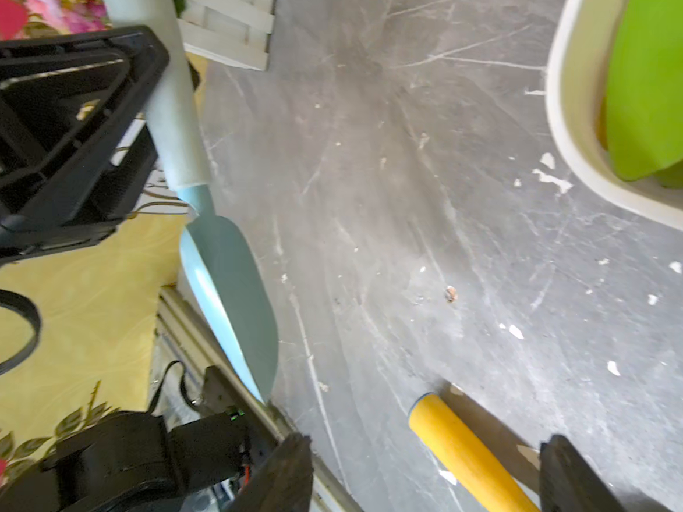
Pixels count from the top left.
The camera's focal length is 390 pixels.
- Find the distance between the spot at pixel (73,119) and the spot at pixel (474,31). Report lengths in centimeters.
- around 22 centimeters
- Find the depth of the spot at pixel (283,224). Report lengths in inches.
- around 16 inches
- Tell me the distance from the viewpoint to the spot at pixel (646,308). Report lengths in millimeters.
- around 167 millimeters
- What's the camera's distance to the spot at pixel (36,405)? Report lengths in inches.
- around 24 inches
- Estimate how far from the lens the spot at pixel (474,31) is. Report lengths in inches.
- around 9 inches
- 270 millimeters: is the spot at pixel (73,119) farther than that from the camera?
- no
